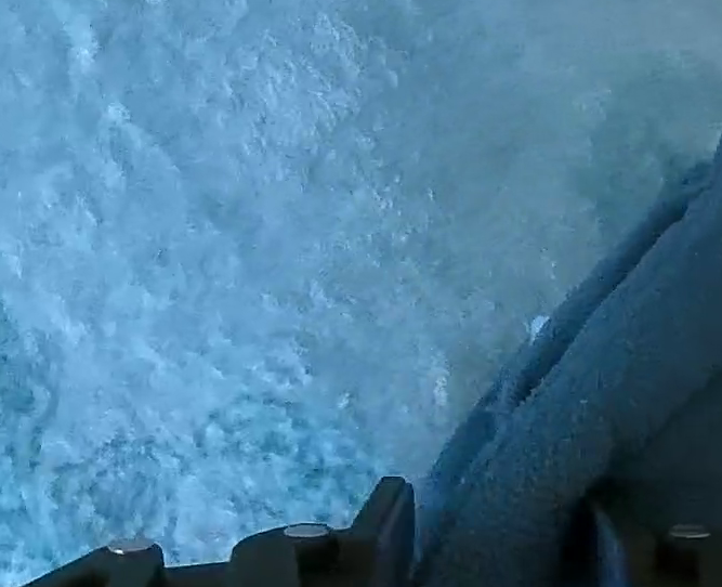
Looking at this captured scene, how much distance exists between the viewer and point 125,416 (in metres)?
0.209

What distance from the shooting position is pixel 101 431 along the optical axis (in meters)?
0.205

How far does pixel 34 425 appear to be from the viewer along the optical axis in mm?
198

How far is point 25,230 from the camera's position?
8.34 inches

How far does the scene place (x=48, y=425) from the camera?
0.655 ft

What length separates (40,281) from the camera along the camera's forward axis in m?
0.210

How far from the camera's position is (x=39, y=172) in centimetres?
21.7
